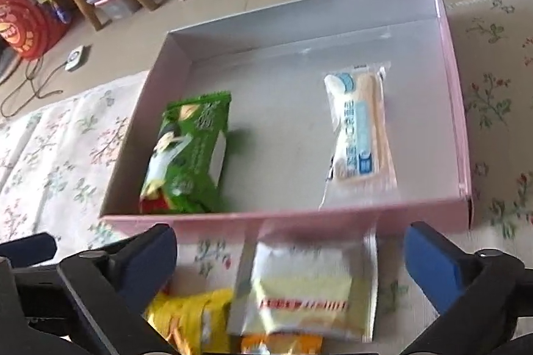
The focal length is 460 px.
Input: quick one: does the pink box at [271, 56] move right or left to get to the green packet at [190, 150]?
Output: left
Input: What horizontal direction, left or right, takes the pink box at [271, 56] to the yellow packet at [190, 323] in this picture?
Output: left
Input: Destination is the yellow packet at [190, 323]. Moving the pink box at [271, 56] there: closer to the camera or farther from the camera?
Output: closer
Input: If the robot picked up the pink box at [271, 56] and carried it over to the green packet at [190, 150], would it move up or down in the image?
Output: down
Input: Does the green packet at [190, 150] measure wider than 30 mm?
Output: yes
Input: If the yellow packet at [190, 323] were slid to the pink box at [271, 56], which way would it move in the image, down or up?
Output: up
